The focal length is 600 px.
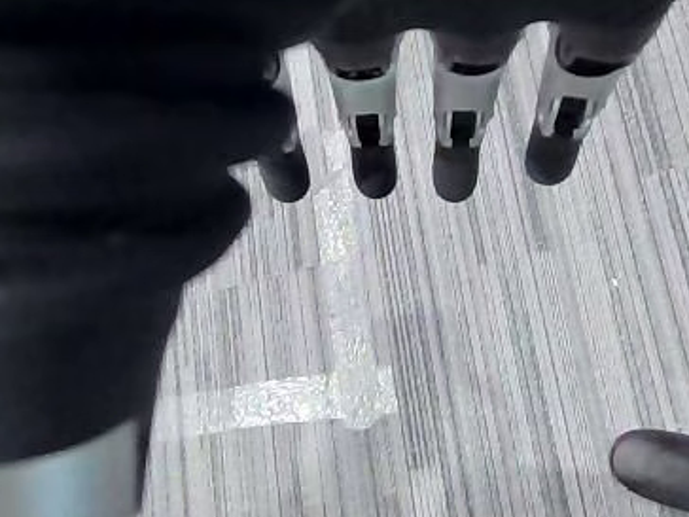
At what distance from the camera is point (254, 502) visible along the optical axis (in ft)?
2.460

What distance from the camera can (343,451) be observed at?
27.49 inches

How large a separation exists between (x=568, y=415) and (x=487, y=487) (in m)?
0.115

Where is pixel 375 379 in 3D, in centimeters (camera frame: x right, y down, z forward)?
(3.6, 14.0, 68.8)

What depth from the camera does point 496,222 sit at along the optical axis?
0.643 m

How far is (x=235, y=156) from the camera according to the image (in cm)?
6.4

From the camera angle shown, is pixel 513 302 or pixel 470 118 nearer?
pixel 470 118

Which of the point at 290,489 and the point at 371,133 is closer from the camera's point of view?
the point at 371,133

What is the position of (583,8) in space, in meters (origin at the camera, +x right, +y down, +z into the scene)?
(0.037, -0.039, 0.091)

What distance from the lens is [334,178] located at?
73.2 centimetres

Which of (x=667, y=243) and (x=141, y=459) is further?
(x=667, y=243)

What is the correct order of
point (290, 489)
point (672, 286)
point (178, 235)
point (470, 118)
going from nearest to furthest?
point (178, 235) → point (470, 118) → point (672, 286) → point (290, 489)

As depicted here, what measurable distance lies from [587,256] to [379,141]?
49.8 centimetres

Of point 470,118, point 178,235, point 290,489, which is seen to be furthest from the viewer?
point 290,489

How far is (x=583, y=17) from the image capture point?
95 mm

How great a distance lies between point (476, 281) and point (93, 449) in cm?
60.4

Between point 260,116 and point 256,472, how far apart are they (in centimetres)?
75.0

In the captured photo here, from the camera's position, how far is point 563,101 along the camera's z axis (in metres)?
0.143

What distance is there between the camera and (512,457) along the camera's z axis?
614 mm

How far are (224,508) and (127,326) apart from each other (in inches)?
30.88

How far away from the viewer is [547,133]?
160 millimetres

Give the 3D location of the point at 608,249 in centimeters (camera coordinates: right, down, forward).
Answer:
(26.7, -1.0, 59.6)
